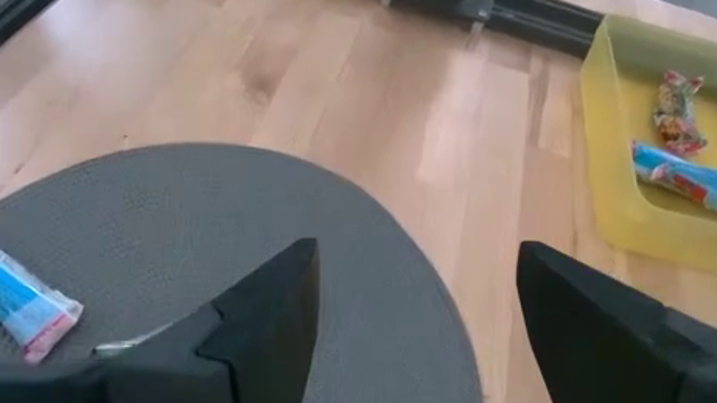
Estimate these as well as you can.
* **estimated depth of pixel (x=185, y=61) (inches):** 18.1
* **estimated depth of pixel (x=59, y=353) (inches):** 11.9
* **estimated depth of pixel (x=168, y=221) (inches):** 14.3
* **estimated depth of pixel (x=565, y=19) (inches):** 22.7
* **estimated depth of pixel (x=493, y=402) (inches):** 12.9
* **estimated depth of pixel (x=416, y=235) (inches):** 15.4
